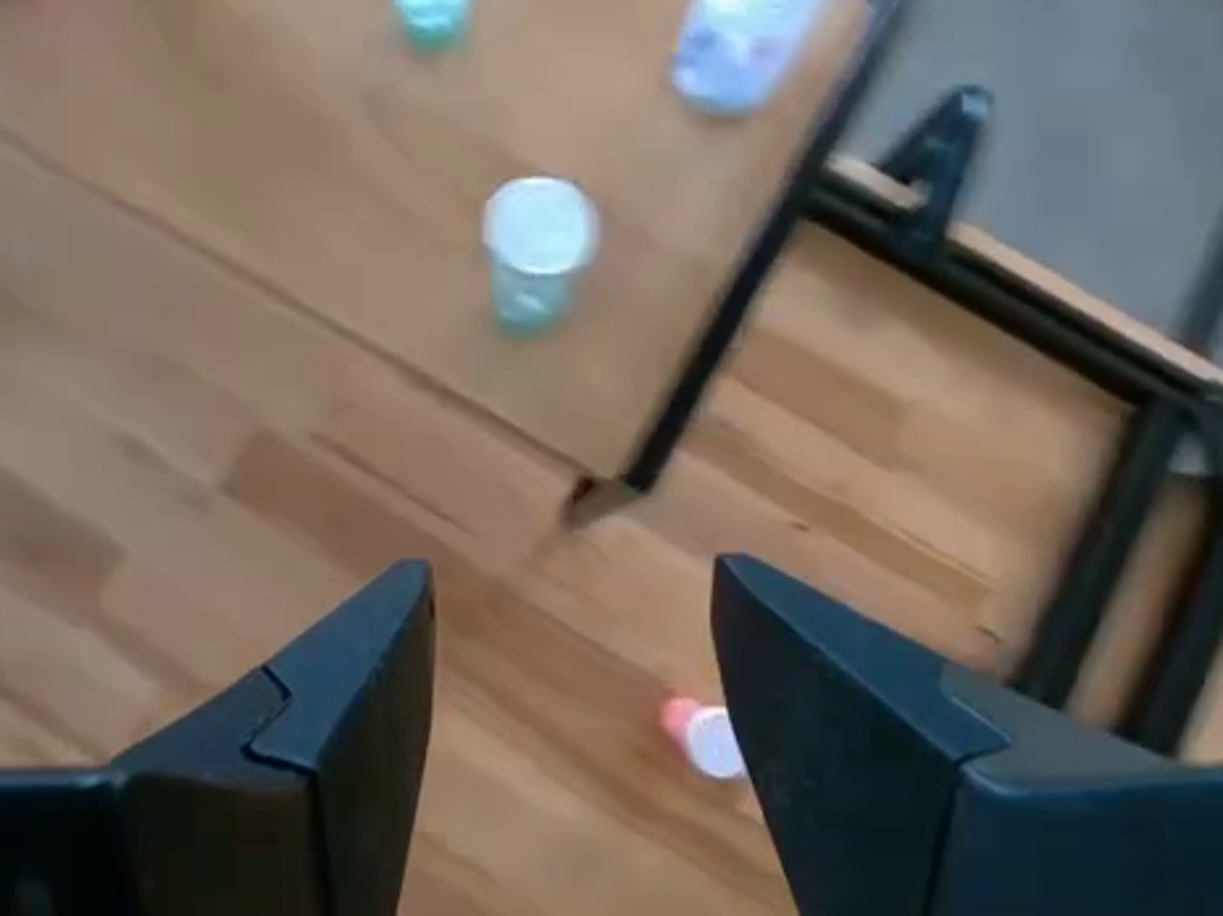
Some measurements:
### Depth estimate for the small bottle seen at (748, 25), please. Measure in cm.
Looks like 24.5 cm.

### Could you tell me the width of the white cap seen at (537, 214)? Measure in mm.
Approximately 28 mm.

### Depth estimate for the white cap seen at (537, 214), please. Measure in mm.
Somewhere near 218 mm.

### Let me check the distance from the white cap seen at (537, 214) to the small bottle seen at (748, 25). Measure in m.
About 0.092 m, straight-line.

